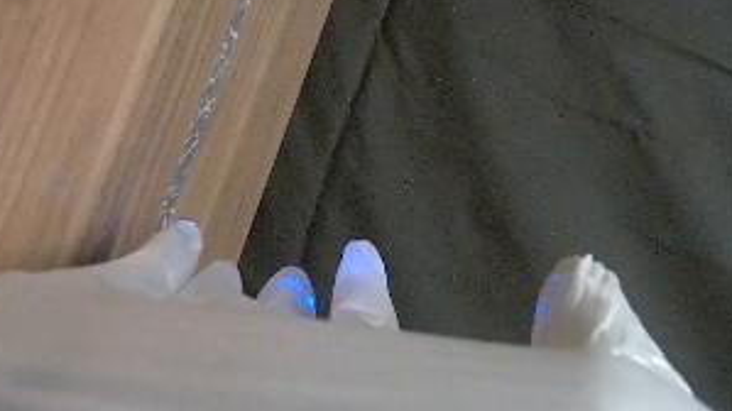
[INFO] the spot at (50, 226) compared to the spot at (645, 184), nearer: The spot at (50, 226).
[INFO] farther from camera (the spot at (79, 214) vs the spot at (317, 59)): The spot at (317, 59).
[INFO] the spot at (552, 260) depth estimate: 53.5 centimeters.
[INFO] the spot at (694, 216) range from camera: 55.5 centimeters.
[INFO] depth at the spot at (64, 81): 13.8 centimeters.
